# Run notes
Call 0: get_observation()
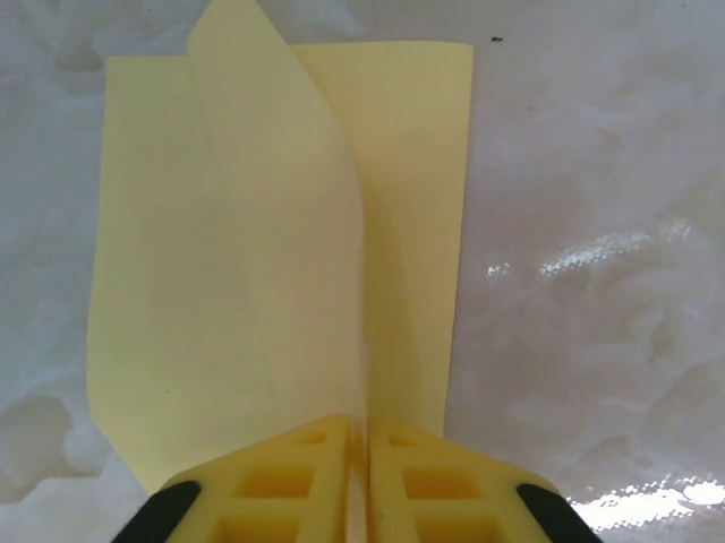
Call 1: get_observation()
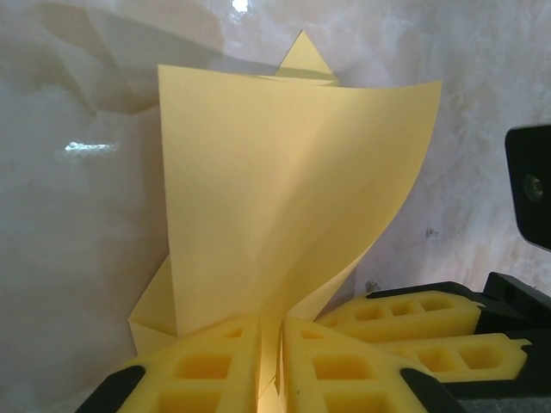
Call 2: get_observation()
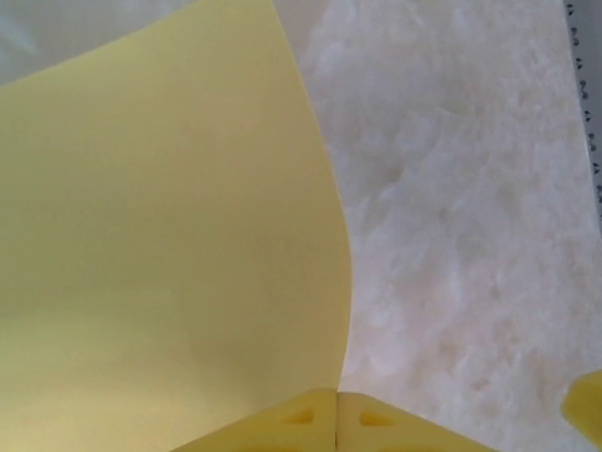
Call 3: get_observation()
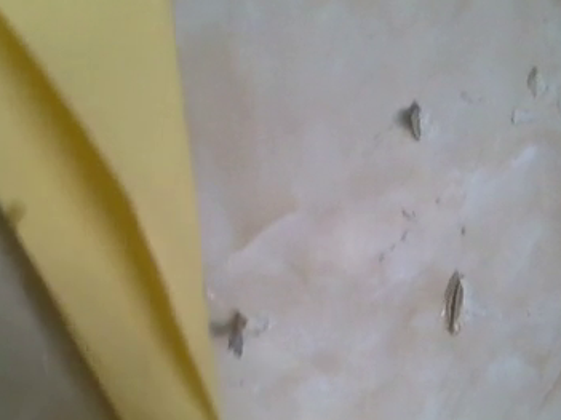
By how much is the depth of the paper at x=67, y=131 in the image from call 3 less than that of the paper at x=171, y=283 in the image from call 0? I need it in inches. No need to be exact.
2

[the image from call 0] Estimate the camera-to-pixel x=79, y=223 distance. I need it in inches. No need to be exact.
5

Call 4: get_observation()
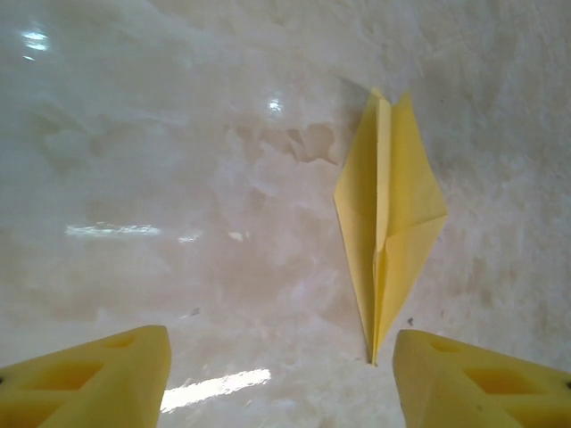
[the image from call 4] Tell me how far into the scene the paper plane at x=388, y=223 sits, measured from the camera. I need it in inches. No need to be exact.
10

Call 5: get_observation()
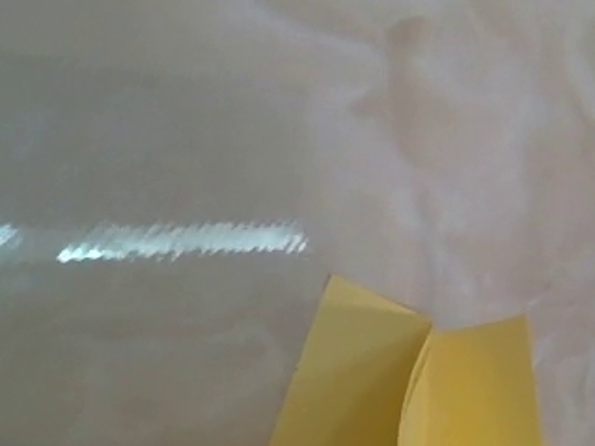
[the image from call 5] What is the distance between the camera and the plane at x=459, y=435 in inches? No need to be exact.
5

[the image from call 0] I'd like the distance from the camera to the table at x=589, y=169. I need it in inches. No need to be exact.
4

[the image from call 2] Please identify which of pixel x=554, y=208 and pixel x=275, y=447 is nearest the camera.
pixel x=275, y=447

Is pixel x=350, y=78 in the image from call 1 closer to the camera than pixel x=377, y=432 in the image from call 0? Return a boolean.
false

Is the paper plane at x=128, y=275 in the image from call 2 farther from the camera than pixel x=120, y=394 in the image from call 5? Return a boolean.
true

